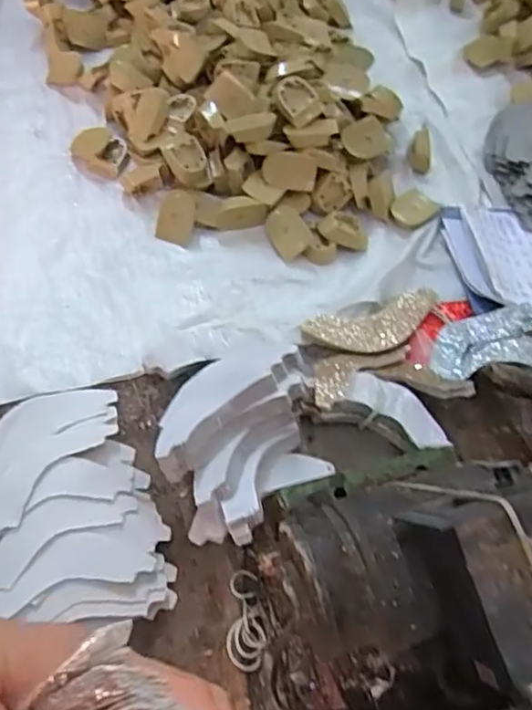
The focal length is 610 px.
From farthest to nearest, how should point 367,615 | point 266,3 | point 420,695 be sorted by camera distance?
point 266,3 > point 420,695 > point 367,615

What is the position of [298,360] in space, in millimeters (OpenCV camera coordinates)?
(26, 1, 564)

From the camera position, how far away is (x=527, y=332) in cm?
60.9

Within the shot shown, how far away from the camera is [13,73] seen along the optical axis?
2.471 ft

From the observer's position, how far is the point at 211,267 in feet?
2.144

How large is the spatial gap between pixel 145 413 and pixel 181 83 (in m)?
0.412

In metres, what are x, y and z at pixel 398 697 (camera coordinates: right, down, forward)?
(0.083, 0.221, 0.440)

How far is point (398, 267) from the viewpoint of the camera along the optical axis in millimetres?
658

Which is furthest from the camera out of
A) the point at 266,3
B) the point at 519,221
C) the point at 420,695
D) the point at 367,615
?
the point at 266,3

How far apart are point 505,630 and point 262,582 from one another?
227 mm

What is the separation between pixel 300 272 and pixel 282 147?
143 millimetres

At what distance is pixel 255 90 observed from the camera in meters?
0.690

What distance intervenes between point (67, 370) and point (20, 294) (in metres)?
0.099

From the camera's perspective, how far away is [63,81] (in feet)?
2.479

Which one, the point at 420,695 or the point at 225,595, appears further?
the point at 225,595

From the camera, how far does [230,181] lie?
668mm

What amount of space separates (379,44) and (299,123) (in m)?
0.309

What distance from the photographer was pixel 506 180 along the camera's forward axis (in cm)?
74.1

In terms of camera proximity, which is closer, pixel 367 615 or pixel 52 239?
pixel 367 615

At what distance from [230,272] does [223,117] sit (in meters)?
0.185

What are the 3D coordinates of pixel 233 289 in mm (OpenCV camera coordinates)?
(-38, -72, 645)

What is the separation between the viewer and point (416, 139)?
2.422 feet
